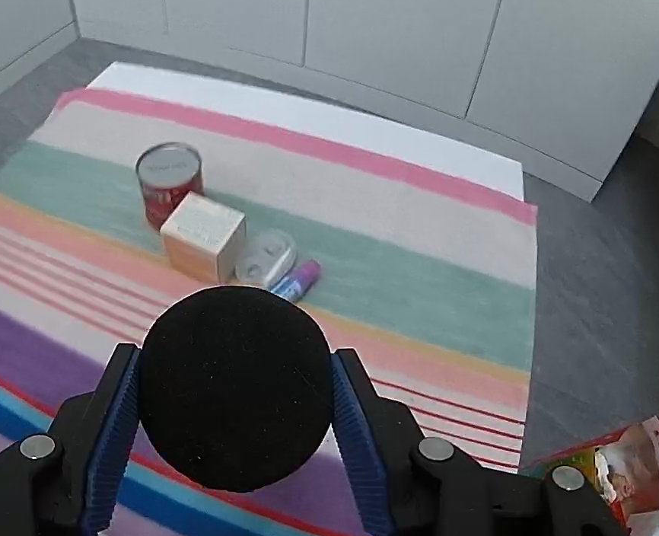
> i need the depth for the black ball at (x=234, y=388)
That's 4.4 in.
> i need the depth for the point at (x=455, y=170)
That's 19.3 in.
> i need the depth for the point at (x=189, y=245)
That's 13.1 in.
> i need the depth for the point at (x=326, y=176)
That's 18.1 in.
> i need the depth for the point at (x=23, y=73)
That's 48.6 in.
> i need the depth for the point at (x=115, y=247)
That's 14.9 in.
